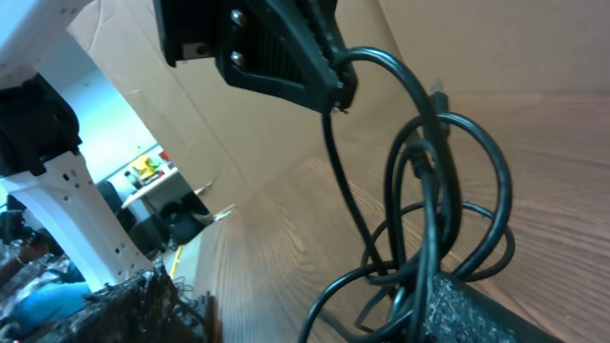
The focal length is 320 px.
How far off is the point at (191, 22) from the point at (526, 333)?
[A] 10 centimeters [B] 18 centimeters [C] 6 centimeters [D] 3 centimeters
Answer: B
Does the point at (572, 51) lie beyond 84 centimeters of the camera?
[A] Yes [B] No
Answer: B
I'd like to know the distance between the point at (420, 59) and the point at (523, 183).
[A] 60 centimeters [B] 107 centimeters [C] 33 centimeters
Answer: A
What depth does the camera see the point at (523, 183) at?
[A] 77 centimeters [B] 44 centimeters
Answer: B
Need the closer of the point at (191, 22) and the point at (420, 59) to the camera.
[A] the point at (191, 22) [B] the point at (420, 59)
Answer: A
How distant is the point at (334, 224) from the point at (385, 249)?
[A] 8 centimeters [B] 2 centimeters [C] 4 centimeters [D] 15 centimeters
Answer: D
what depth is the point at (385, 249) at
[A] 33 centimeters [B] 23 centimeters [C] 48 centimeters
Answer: C
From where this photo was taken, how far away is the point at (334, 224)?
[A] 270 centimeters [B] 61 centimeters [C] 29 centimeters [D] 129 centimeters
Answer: B
